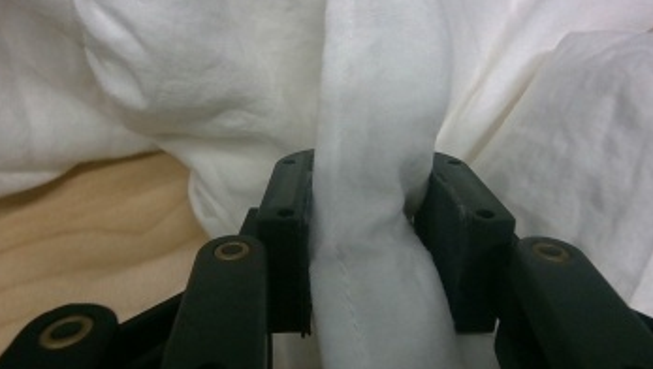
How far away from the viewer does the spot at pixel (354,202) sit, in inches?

3.5 inches

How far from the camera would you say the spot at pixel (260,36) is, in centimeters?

11.1 centimeters

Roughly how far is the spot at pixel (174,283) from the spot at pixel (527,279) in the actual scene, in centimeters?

10.7 centimeters

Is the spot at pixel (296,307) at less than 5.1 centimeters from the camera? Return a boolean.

False

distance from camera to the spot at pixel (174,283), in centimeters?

13.3 centimeters

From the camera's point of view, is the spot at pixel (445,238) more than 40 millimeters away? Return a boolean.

True

